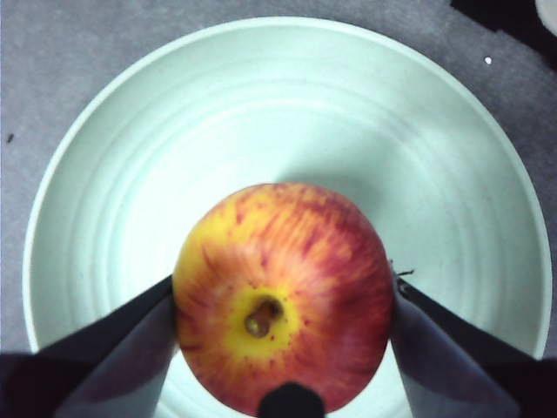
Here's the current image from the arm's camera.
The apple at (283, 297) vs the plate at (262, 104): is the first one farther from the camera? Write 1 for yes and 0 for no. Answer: 0
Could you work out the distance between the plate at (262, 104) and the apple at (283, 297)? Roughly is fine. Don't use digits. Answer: one hundred millimetres
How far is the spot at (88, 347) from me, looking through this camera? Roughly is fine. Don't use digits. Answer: eighty-two millimetres
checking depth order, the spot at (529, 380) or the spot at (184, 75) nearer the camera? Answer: the spot at (529, 380)
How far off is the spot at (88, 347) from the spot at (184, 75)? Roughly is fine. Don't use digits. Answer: one hundred seventeen millimetres
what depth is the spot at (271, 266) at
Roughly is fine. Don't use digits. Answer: one hundred one millimetres
